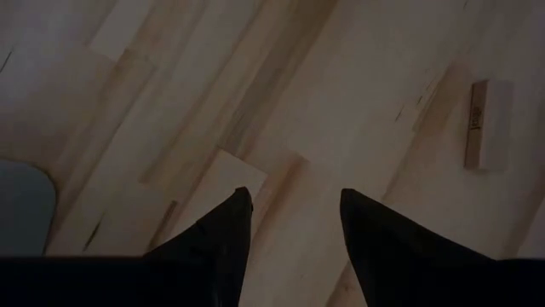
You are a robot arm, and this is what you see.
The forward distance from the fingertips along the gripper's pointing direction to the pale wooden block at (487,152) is 118 mm.
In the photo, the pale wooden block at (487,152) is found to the right of the gripper.
